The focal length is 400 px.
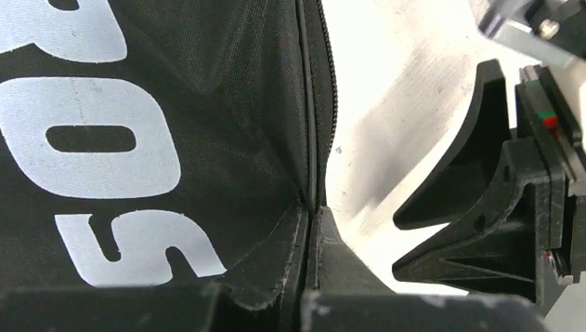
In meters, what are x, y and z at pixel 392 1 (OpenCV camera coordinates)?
(0.063, -0.104, 0.249)

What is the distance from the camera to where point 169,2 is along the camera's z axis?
0.186 meters

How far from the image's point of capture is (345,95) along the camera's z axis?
0.824 feet

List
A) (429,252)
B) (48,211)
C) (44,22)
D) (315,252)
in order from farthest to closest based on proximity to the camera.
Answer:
1. (429,252)
2. (48,211)
3. (44,22)
4. (315,252)

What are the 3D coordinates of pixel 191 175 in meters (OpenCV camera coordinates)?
(-0.052, 0.005, 0.212)

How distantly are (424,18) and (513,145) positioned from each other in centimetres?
13.8

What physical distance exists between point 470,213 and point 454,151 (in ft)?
0.140

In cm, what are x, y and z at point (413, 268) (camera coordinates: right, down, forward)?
(7.1, 6.0, 22.9)

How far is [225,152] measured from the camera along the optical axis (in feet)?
0.687

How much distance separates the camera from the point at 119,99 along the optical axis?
0.195 metres

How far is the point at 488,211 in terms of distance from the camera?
0.599ft

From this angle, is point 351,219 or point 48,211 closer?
point 48,211

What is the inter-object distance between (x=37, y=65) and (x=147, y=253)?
102 millimetres

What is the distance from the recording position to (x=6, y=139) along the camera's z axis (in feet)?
0.603

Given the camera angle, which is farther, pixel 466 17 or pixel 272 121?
pixel 466 17

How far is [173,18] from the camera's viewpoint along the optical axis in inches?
7.42

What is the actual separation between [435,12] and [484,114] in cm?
9.9

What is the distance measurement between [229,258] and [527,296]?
6.45 inches

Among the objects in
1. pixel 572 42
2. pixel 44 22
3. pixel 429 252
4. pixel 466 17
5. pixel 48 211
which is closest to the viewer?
pixel 572 42

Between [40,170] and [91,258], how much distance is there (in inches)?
1.98

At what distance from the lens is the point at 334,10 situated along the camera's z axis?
0.233 meters

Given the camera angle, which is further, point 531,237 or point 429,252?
point 429,252

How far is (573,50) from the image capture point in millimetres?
132
